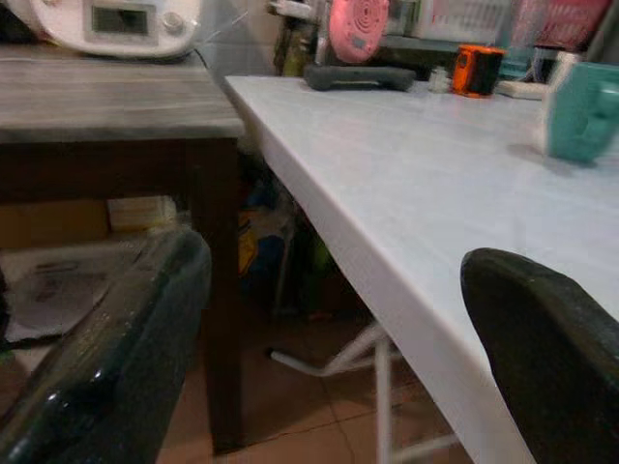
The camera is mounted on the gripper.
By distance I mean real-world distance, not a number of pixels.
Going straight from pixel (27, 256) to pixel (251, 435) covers sixty-five centimetres.
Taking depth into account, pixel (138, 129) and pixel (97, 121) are five centimetres apart.
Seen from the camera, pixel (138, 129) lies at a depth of forty centimetres.
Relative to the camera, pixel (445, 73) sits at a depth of seventy centimetres.
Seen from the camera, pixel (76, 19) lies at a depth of sixty-seven centimetres.
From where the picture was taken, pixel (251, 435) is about eighty-five centimetres away.
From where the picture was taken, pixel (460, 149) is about forty-two centimetres away.
